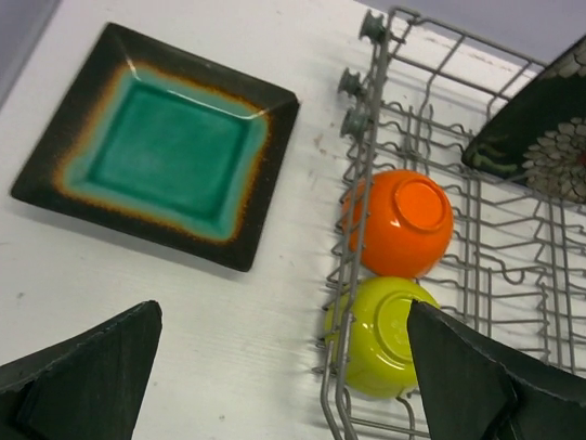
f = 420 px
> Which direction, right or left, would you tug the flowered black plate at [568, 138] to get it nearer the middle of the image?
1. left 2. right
1.
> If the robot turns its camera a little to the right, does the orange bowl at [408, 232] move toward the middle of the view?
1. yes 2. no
1.
